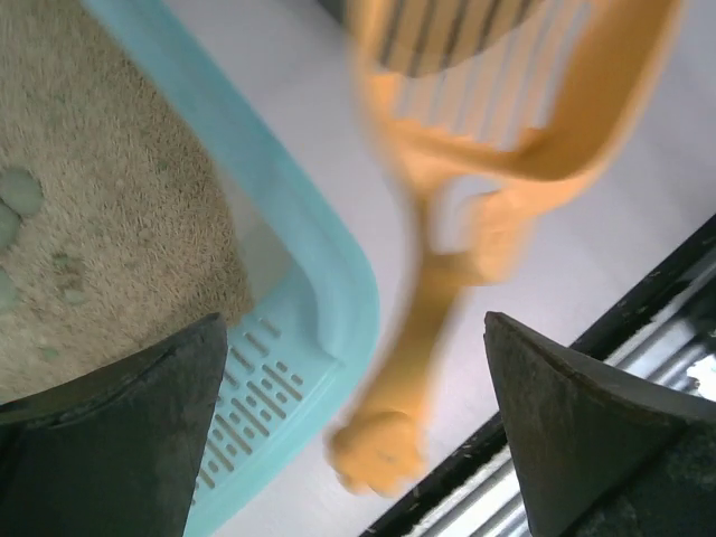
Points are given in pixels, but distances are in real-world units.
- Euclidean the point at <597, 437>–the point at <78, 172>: 0.385 metres
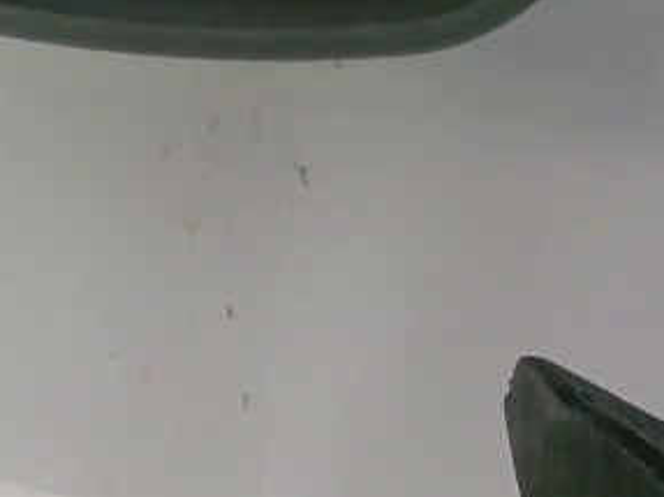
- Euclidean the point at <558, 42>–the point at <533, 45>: 0.008 metres
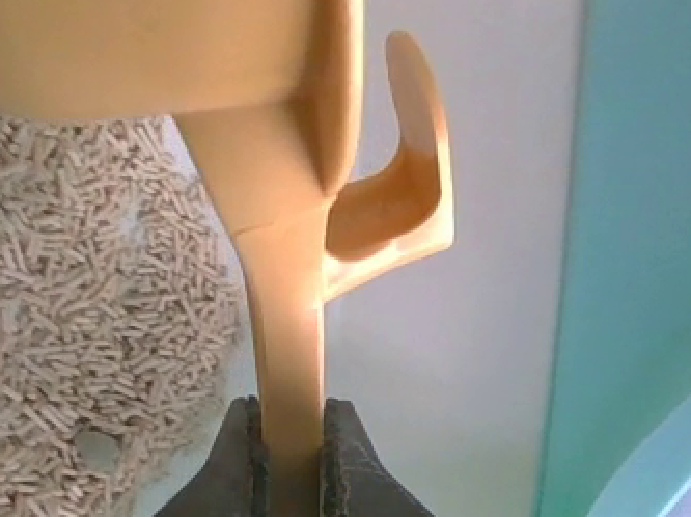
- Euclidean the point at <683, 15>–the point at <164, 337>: 0.130 metres
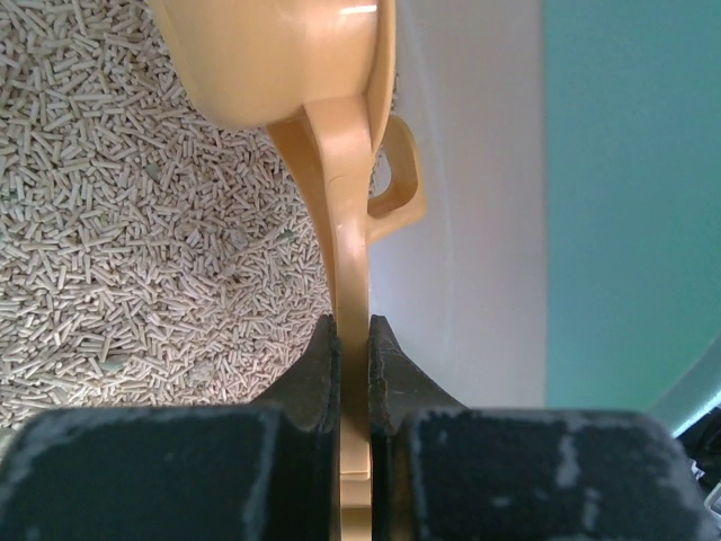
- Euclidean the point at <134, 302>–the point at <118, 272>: 0.012 metres
